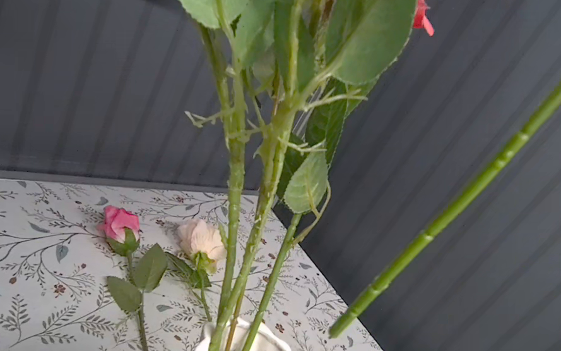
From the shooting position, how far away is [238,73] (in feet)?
0.620

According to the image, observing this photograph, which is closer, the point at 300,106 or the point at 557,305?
the point at 300,106

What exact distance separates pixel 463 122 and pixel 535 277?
277mm

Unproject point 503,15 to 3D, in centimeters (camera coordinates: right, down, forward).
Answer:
(37.3, -24.0, 74.0)

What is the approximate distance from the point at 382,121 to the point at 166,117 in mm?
417

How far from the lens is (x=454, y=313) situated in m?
0.742

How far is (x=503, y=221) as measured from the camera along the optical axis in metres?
0.705

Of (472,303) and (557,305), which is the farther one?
(472,303)

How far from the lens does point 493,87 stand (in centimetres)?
73.8

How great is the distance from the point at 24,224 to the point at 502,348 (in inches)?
29.68

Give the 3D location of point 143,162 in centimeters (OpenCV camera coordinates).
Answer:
(-24.7, -1.6, 79.7)

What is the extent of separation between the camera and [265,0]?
180mm

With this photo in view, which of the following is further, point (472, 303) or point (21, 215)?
point (472, 303)

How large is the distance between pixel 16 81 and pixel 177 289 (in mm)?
330

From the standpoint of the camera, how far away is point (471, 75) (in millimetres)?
765

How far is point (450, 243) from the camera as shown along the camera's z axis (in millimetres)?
760

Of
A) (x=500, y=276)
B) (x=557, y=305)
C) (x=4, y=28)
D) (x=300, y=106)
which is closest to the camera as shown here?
(x=300, y=106)

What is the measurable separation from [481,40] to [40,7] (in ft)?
2.184

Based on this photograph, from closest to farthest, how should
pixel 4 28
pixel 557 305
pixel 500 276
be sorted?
pixel 4 28
pixel 557 305
pixel 500 276

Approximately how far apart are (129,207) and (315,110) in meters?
0.569

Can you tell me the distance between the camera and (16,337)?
43.0cm

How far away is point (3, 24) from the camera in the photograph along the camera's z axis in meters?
0.554

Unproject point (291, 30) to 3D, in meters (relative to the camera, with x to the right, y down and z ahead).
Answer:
(0.005, -0.050, 0.173)
